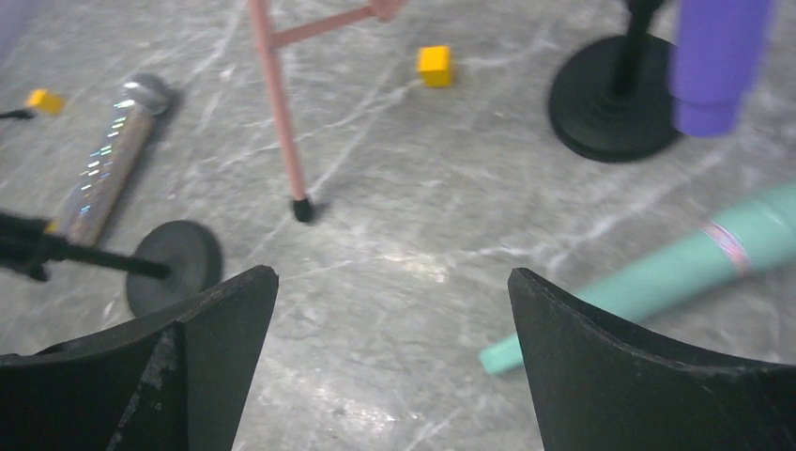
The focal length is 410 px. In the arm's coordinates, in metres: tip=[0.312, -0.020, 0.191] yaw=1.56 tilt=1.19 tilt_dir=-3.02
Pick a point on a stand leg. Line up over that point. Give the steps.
Stand leg: at (288, 141)
Where the gripper would land: (475, 315)
Gap right in the image ≈ -0.132 m
Gap up in the image ≈ 0.136 m
Image right, in the arm's axes = (cos(yaw), sin(yaw)) = (cos(1.56), sin(1.56)) = (0.011, 1.000)
Image up, in the arm's axes = (-sin(yaw), cos(yaw)) = (-1.000, 0.011)
Move = gap right × image right + gap up × image up = -0.132 × (0.011, 1.000) + 0.136 × (-1.000, 0.011) = (-0.137, -0.131) m
Target = tip + move = (0.312, -0.020) + (-0.137, -0.131) = (0.175, -0.151) m
Distance to move = √((-0.137)² + (-0.131)²) = 0.190 m
Lined up to begin with (within 0.02 m)? 0.190 ≥ 0.02, so no
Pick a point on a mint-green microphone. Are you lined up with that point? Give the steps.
Mint-green microphone: at (744, 243)
Where the gripper would land: (475, 315)
Gap right in the image ≈ 0.170 m
Gap up in the image ≈ 0.034 m
Image right, in the arm's axes = (cos(yaw), sin(yaw)) = (cos(1.56), sin(1.56)) = (0.011, 1.000)
Image up, in the arm's axes = (-sin(yaw), cos(yaw)) = (-1.000, 0.011)
Move = gap right × image right + gap up × image up = 0.170 × (0.011, 1.000) + 0.034 × (-1.000, 0.011) = (-0.032, 0.170) m
Target = tip + move = (0.312, -0.020) + (-0.032, 0.170) = (0.280, 0.150) m
Distance to move = √((-0.032)² + 0.170²) = 0.173 m
Lined up (within 0.02 m)? 0.173 ≥ 0.02, so no
